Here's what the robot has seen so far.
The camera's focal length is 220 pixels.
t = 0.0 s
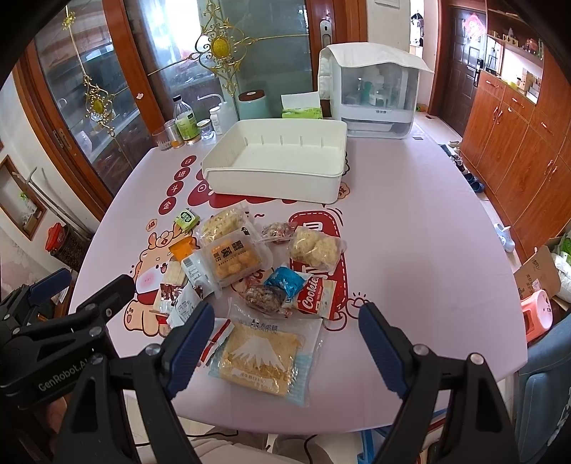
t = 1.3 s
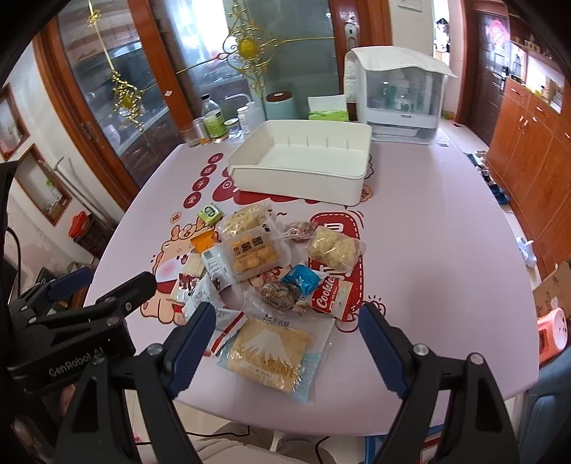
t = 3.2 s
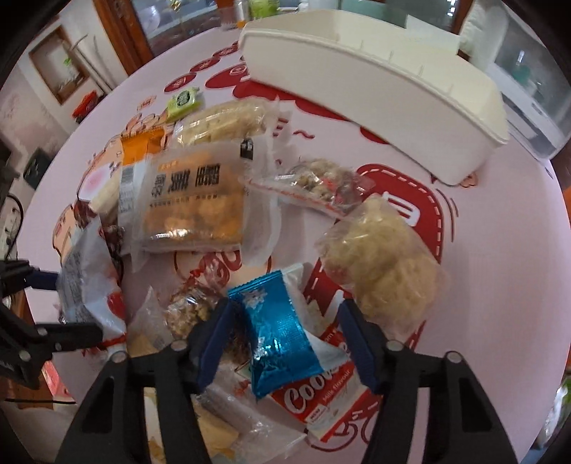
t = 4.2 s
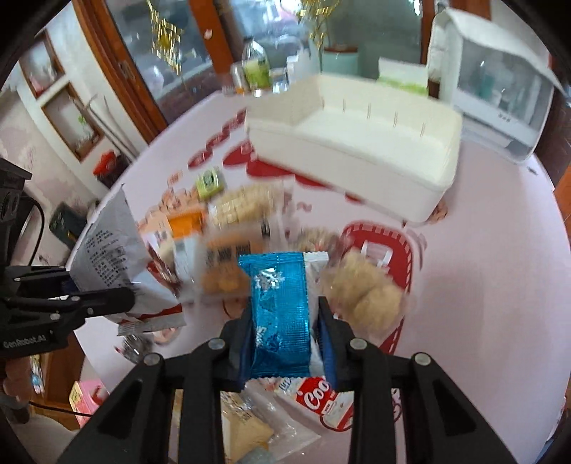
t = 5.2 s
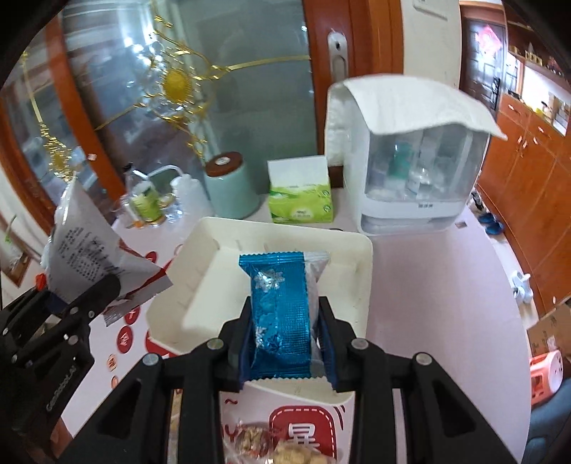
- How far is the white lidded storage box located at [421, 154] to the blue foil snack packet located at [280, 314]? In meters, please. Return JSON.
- {"result_m": 0.339}
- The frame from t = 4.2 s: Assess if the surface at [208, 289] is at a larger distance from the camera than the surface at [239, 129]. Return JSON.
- {"result": false}
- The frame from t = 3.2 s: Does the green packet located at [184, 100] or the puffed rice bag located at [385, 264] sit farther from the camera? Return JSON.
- {"result": "green packet"}
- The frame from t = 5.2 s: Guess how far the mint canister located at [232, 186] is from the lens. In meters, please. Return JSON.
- {"result_m": 0.431}
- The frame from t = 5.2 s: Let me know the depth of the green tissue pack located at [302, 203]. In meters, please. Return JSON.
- {"result_m": 0.427}
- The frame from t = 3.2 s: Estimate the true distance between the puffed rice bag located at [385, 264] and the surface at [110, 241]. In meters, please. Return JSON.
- {"result_m": 0.210}
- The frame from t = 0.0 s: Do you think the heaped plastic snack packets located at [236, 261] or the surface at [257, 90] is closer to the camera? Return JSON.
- {"result": "heaped plastic snack packets located at [236, 261]"}
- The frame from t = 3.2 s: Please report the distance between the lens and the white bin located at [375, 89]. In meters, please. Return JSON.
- {"result_m": 0.140}
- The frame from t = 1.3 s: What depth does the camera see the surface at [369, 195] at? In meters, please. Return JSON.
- {"result_m": 0.446}
